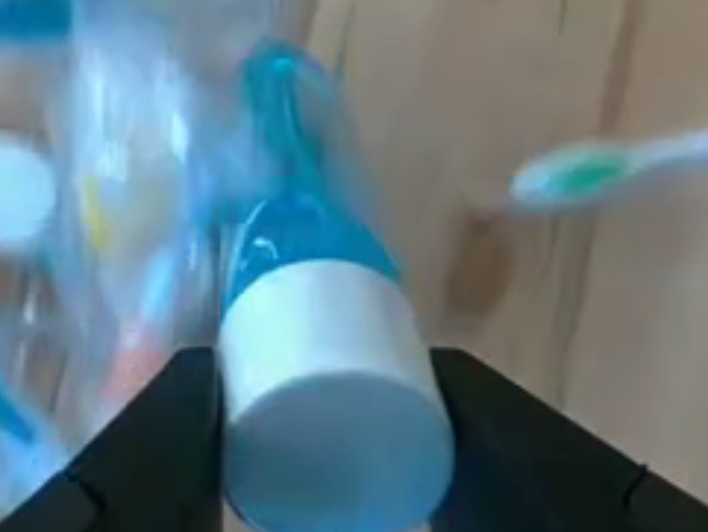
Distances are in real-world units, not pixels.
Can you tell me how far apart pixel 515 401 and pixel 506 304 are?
0.641 feet

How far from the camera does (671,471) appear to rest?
0.29 m

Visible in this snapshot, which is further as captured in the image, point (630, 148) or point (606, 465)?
point (630, 148)

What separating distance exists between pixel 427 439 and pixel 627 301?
21.1 cm

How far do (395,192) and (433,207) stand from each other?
0.01 metres

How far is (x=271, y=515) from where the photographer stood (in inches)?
3.60

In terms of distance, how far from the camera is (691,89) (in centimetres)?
29.5

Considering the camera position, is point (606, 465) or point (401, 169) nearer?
point (606, 465)

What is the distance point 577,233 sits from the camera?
28.9cm

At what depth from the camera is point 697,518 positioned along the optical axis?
72mm

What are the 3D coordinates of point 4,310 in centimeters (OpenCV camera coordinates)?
(-10.3, 1.3, 27.1)

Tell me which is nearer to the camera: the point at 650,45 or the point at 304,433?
the point at 304,433

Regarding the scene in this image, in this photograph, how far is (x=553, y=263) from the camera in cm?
28.9

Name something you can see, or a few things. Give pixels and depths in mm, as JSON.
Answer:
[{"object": "teal tube", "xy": [309, 368], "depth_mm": 88}]

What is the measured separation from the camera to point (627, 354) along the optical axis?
28.8 centimetres

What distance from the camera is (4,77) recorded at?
277mm

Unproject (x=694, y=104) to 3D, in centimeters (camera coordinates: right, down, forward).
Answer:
(9.9, -4.8, 29.4)
